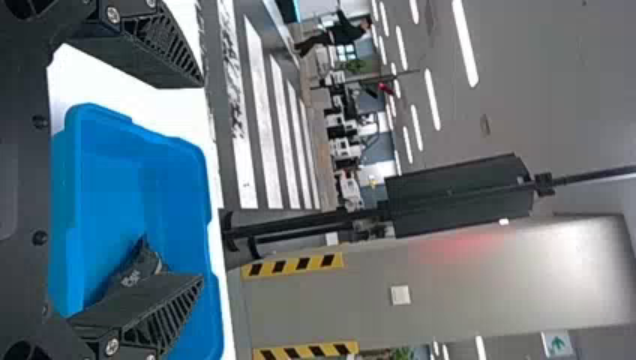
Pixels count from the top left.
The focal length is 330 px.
the spot at [516, 242] camera depth	7.4 ft
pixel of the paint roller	Not visible
the packet depth	1.3 ft
